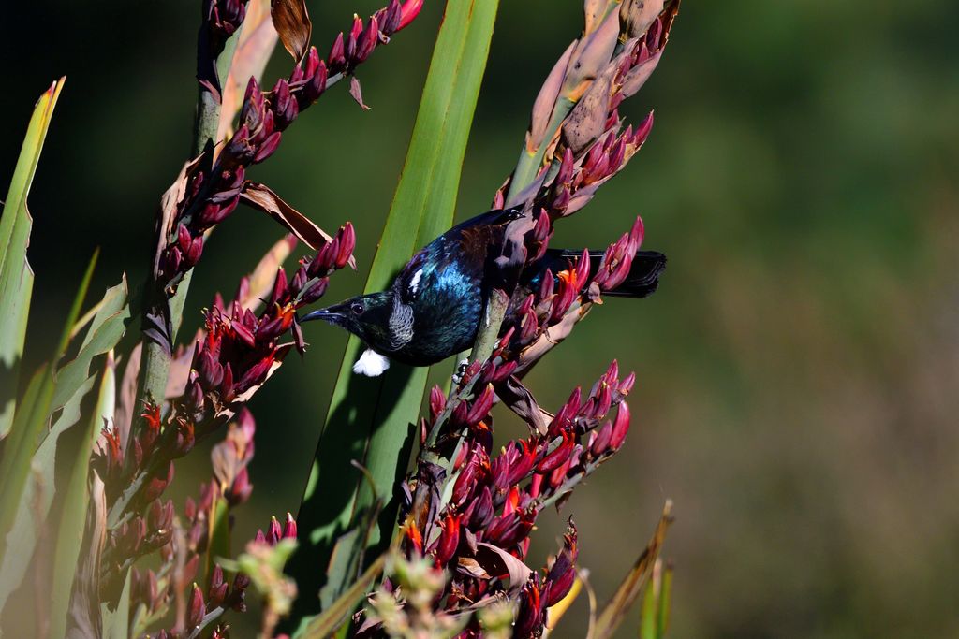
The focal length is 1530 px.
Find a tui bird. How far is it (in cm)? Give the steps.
Position in the image: (455, 295)
Opposite edges: (303, 321), (663, 254)
Span in pixels = sqrt((663 - 303)^2 + (321 - 254)^2) = 366 px
Real span ≈ 29.0 cm
Distance from the camera = focal length * real span / span in pixels = 1530 * 29.0 / 366 = 121.2 cm
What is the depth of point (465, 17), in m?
1.193
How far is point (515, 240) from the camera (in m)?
1.056
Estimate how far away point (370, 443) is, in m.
1.118
